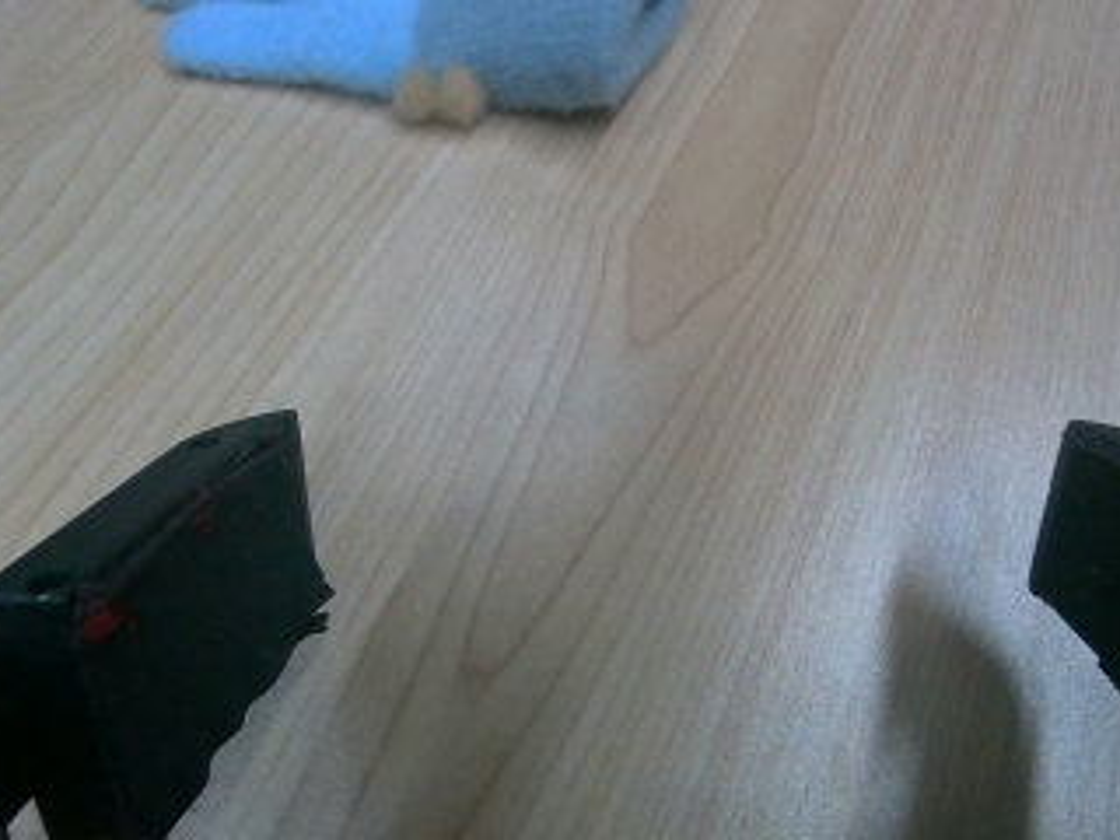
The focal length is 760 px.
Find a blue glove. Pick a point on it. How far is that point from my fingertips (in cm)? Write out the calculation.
Where the fingertips would meet: pixel (670, 464), depth ≈ 11.2 cm
Blue glove: pixel (449, 57), depth ≈ 14.8 cm
Ahead = object depth − fingertip depth = 14.8 − 11.2 = 3.6 cm
Right of the fingertips ≈ -4.0 cm
Down from the fingertips ≈ -7.7 cm
Total distance = √(ahead² + right² + down²) = √(3.6² + (-4.0)² + (-7.7)²) = 9.4 cm
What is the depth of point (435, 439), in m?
0.119
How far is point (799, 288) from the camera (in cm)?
13.2
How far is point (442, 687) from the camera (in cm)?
10.0
